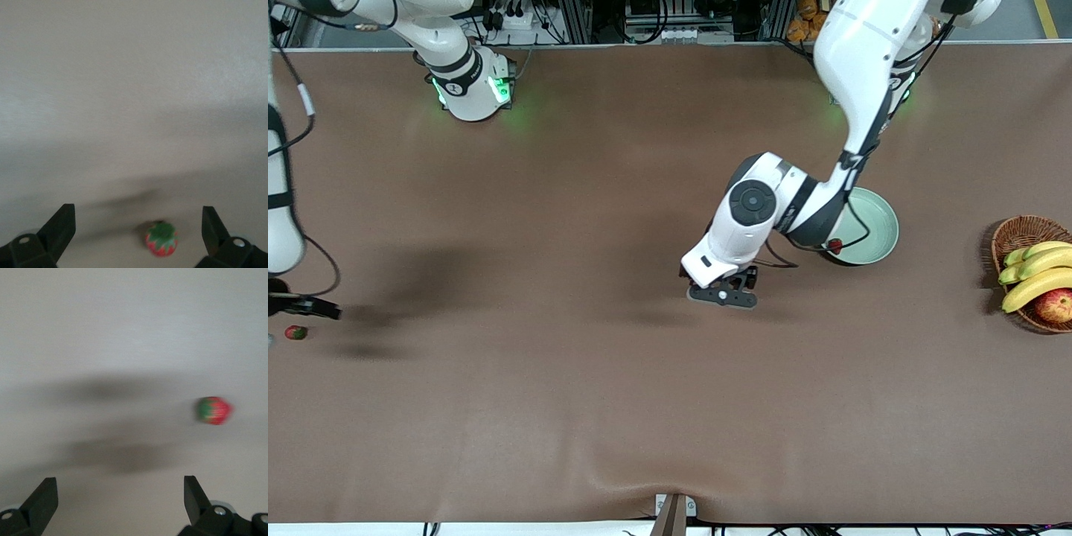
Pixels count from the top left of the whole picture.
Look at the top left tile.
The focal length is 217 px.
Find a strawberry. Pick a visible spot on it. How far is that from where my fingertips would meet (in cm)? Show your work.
Where the fingertips would meet: at (138, 218), depth ≈ 16.4 cm
Strawberry: at (162, 238), depth ≈ 20.4 cm
Forward = object depth - fingertip depth = 20.4 - 16.4 = 4.0 cm
Right of the fingertips ≈ 2.0 cm
Down from the fingertips ≈ 3.5 cm
Straight-line distance = √(forward² + right² + down²) = √(4.0² + 2.0² + 3.5²) = 5.7 cm
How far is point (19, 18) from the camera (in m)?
0.193
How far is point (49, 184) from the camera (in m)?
0.210
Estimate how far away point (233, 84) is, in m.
0.218
